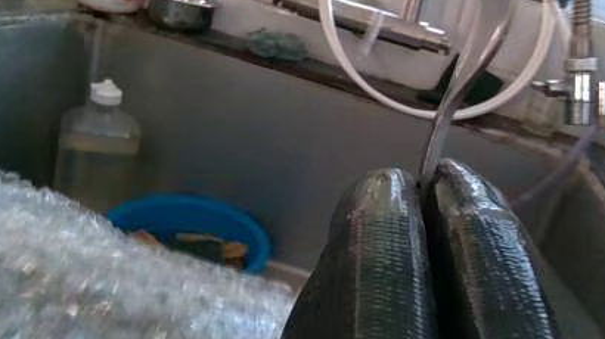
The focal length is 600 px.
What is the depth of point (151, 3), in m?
0.61
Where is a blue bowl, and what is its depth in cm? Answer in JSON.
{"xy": [217, 215], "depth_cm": 62.5}
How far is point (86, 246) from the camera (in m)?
0.19
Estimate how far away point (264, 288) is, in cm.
19.9
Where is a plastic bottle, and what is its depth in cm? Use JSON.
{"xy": [99, 139], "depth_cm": 58.5}
